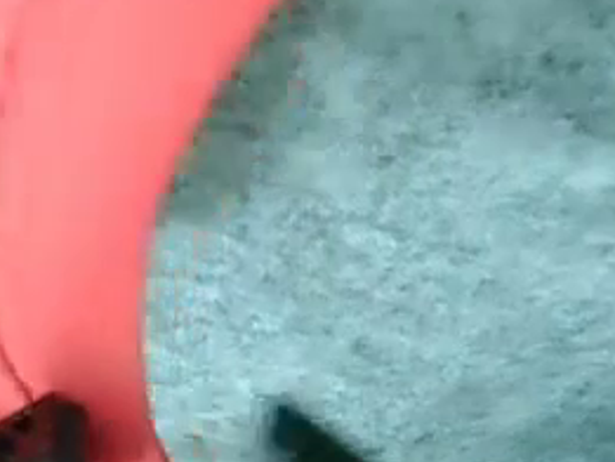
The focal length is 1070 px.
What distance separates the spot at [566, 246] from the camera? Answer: about 7 inches
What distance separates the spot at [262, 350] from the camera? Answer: about 7 inches
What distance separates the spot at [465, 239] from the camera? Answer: about 7 inches
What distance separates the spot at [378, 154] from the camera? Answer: about 6 inches
